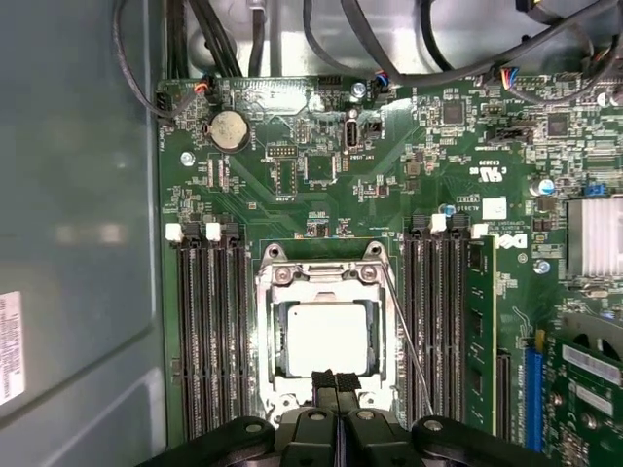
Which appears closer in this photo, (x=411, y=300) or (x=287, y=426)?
(x=287, y=426)

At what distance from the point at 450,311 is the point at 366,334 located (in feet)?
0.157

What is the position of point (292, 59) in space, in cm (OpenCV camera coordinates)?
(-1.1, -10.5, 22.4)

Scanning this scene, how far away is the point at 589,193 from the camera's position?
8.22 inches

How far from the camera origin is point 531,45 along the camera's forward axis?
7.67 inches

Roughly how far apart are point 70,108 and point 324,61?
13.5 cm

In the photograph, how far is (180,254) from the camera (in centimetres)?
20.8

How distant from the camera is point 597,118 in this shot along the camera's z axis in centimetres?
21.1

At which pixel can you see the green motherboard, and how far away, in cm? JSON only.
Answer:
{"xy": [291, 165], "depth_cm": 21.2}

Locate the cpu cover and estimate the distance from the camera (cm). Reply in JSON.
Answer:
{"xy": [321, 275], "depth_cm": 20.7}

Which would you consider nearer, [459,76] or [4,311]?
[4,311]

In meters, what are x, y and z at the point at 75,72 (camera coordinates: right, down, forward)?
(-0.088, -0.062, 0.141)

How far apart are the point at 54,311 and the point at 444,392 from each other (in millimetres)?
191

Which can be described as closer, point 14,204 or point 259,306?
point 14,204

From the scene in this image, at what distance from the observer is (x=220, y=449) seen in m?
0.094

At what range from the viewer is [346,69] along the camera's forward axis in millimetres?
213

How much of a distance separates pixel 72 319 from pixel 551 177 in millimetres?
240

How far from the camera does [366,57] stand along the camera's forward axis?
0.223 m

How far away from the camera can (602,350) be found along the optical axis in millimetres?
164
